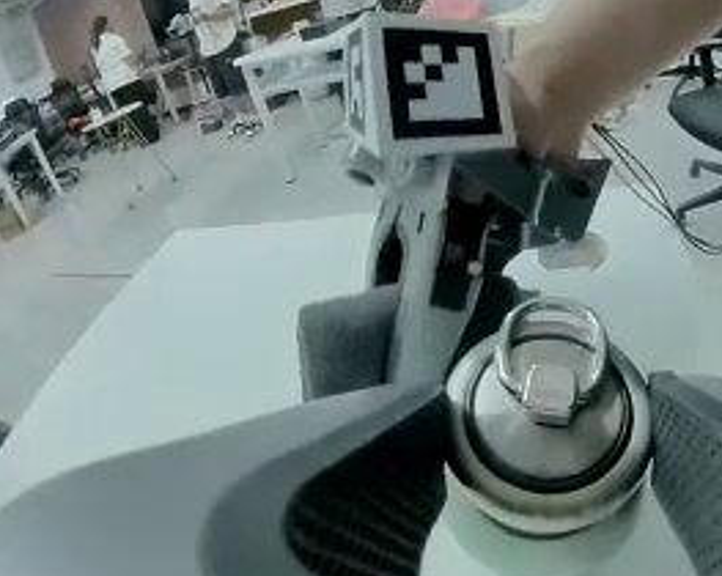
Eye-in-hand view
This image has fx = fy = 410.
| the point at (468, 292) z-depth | 19.4 centimeters. |
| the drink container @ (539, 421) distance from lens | 10.7 centimeters. |
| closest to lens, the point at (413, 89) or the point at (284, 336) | The point at (413, 89). |
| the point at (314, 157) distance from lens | 285.3 centimeters. |
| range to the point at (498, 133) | 16.7 centimeters. |
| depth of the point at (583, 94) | 18.6 centimeters. |
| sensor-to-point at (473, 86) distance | 16.3 centimeters. |
